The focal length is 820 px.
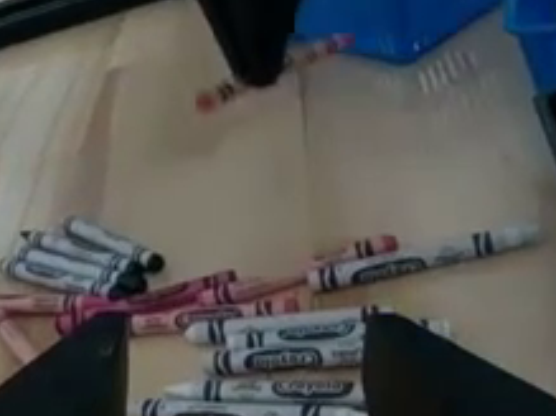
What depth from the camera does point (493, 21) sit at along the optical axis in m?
0.485

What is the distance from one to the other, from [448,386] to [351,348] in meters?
0.216

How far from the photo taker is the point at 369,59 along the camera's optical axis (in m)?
0.490

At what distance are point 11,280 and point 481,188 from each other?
22.8 cm

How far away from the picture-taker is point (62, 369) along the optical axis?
3.27 inches

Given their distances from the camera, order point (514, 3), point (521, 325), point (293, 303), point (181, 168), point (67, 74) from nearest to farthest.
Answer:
1. point (521, 325)
2. point (293, 303)
3. point (514, 3)
4. point (181, 168)
5. point (67, 74)

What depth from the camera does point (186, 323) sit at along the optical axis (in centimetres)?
33.5

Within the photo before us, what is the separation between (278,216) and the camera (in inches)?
15.23

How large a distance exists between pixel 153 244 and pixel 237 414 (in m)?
0.131

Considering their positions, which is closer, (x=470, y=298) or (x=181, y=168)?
(x=470, y=298)

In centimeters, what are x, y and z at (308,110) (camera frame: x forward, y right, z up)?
(46.0, 1.5, 5.4)

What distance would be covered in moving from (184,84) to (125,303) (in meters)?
0.218

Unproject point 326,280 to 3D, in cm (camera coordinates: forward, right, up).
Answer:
(33.4, 1.8, -2.9)

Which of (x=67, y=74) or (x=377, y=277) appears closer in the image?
(x=377, y=277)

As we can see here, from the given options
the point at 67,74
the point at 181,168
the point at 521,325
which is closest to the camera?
the point at 521,325

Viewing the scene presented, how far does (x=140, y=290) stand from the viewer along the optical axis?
0.364 m

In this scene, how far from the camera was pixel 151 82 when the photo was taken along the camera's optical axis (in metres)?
0.550

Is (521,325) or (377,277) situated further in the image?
(377,277)

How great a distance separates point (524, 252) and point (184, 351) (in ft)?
0.450

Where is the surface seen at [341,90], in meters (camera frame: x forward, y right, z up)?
(0.469, 0.034, 0.066)

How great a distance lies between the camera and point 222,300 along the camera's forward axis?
0.342m

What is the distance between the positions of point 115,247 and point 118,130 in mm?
136

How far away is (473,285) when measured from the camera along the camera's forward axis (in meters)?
0.319
